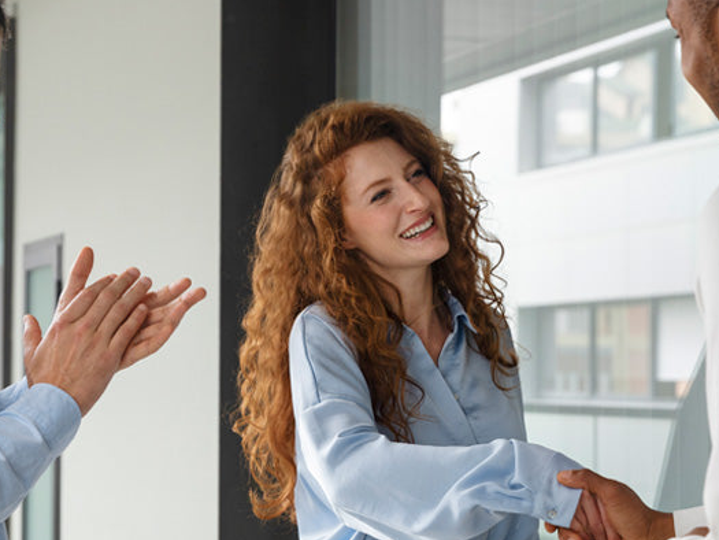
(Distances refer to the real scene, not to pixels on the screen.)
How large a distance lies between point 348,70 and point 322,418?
1845 mm

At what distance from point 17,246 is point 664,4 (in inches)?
156

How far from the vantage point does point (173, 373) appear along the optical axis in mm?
3533

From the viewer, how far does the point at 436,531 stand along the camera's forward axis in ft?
4.96

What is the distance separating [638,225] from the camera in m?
2.20

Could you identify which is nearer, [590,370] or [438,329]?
[438,329]

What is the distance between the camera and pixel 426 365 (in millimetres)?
1845

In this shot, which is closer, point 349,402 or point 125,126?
point 349,402

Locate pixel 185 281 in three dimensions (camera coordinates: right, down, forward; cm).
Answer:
(-26, 2, 162)

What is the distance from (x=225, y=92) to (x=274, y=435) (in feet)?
5.02

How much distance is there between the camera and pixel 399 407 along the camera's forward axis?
5.85 feet

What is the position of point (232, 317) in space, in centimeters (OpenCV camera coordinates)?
(-38, 14, 319)

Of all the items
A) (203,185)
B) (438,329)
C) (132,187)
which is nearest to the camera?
(438,329)

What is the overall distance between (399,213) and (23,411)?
2.55 ft

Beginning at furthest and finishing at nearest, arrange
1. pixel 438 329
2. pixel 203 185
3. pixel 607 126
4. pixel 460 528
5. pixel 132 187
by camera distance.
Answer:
pixel 132 187 → pixel 203 185 → pixel 607 126 → pixel 438 329 → pixel 460 528

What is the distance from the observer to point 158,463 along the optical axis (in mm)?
3645

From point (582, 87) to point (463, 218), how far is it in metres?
0.53

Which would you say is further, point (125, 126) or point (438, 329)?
point (125, 126)

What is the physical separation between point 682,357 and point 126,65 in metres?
2.65

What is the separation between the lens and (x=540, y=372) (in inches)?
99.3

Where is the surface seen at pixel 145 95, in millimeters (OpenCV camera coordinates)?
(-746, -610, 3827)

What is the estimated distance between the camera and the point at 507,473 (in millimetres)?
1505

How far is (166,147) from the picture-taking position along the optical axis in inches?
142
